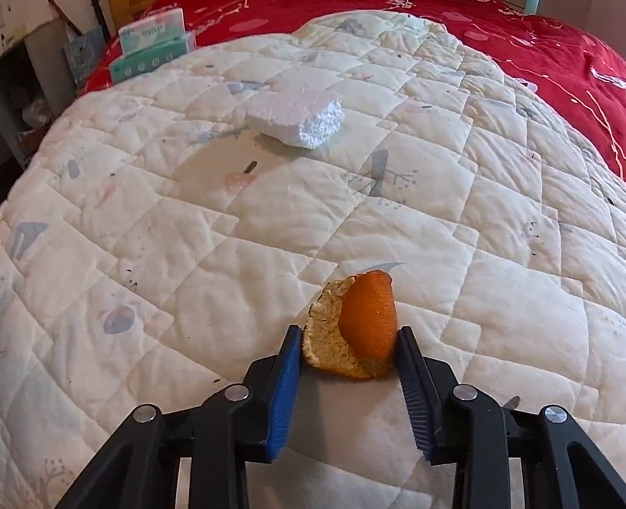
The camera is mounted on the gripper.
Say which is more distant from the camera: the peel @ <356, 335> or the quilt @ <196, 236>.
quilt
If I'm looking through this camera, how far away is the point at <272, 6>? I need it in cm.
69.3
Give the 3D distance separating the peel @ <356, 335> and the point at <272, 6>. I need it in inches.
37.6
